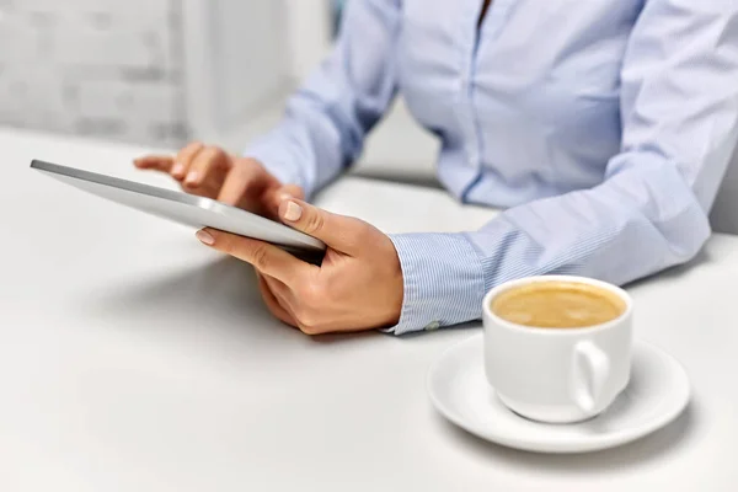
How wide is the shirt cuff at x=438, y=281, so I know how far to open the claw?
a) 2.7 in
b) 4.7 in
a
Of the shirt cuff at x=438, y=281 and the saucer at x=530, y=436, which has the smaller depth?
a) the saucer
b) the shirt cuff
a
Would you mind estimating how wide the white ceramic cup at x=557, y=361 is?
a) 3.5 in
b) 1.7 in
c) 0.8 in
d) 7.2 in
a
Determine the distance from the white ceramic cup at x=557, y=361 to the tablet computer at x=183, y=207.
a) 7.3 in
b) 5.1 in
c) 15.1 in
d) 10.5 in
d
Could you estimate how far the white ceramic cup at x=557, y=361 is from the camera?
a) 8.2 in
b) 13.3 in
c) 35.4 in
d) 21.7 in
c
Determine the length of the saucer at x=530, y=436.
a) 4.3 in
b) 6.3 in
b
